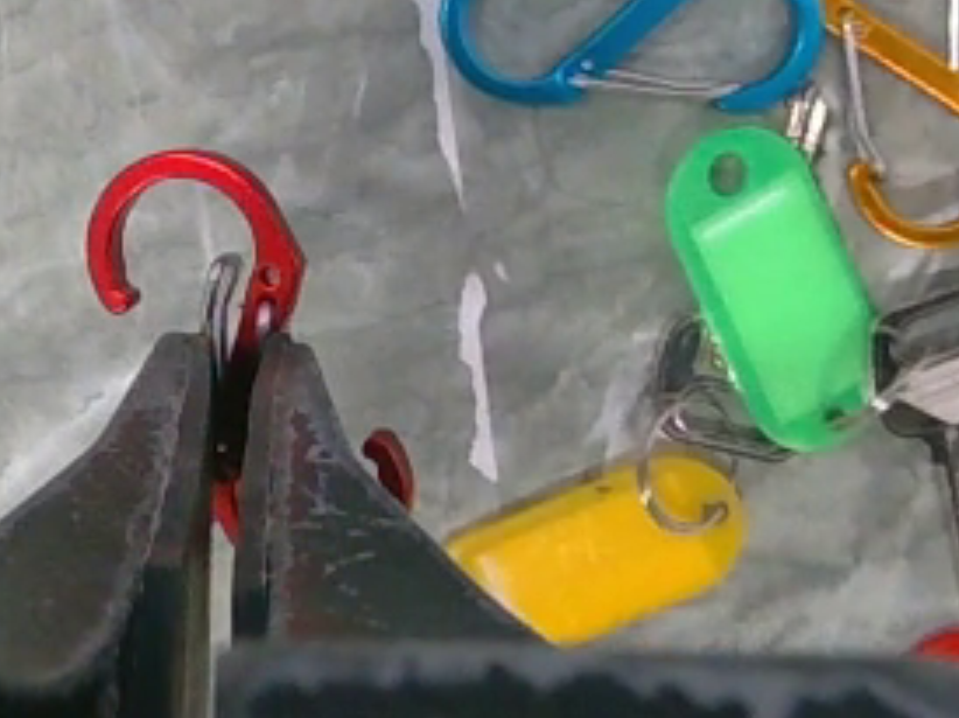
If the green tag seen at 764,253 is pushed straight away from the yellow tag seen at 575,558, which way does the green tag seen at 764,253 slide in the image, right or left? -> Right
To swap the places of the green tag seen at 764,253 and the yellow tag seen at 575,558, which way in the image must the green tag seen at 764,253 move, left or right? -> Left
